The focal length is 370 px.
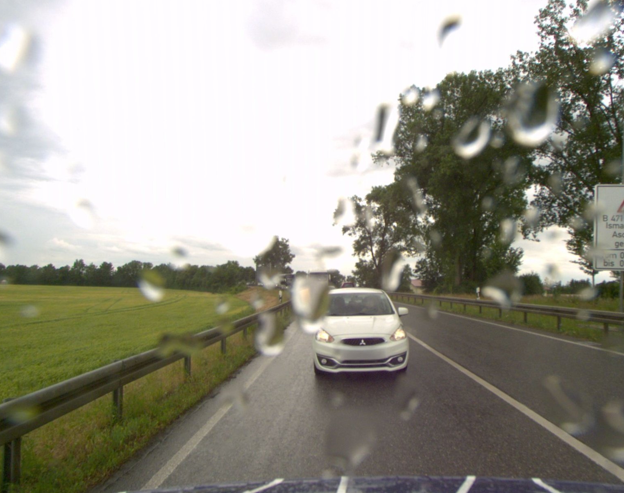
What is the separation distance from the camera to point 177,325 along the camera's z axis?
25.1 metres

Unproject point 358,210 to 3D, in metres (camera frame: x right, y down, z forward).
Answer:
(9.74, -7.11, 75.23)

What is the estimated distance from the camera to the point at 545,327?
1130cm

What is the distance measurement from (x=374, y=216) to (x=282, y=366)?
240ft

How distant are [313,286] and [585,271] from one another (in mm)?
36610

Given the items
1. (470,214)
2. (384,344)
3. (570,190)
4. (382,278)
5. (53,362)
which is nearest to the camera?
(384,344)

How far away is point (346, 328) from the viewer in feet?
20.4

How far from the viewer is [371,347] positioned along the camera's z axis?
19.6 ft

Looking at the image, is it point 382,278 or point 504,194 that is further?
point 382,278

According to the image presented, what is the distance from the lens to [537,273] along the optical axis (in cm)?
5957

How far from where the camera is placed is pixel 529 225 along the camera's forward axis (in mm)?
43354

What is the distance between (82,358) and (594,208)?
1831cm

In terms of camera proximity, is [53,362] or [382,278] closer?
[53,362]

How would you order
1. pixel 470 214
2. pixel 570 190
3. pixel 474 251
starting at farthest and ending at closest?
pixel 474 251, pixel 470 214, pixel 570 190

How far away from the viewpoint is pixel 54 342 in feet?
58.8

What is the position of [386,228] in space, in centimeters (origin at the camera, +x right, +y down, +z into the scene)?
(1614, -365, 7891)

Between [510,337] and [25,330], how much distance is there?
2587 centimetres

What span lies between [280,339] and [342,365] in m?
5.62

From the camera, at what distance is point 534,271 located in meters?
60.9

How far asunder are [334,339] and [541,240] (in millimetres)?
44962

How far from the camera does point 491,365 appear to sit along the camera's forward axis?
6901 millimetres

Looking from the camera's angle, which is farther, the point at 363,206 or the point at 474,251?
the point at 363,206

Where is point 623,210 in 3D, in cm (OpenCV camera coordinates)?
(894, -106, 1005)
